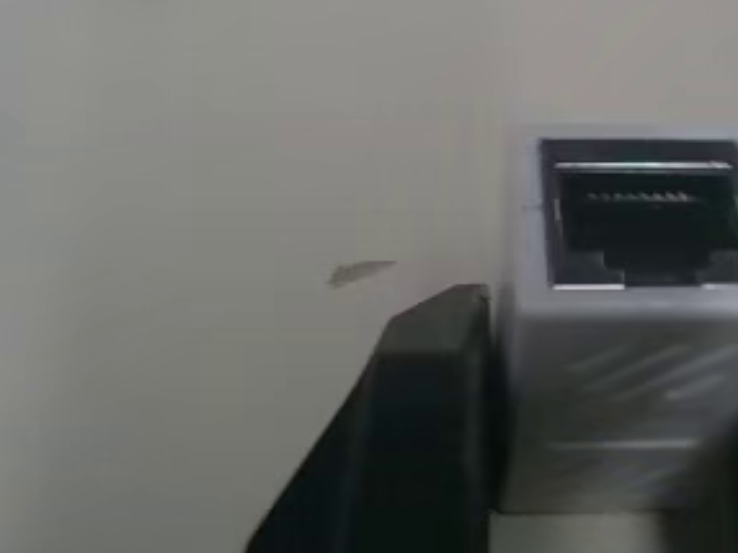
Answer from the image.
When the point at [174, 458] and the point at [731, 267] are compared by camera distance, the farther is the point at [174, 458].
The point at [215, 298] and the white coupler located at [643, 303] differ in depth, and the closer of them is the white coupler located at [643, 303].
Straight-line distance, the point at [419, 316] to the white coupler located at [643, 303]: 22 mm.
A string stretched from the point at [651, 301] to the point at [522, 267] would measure 10 mm.
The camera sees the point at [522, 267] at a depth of 73 mm.
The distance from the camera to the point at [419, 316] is 86 mm.
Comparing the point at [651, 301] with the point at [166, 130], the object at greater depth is the point at [166, 130].
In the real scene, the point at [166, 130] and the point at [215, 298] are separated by 25 mm, point to point.
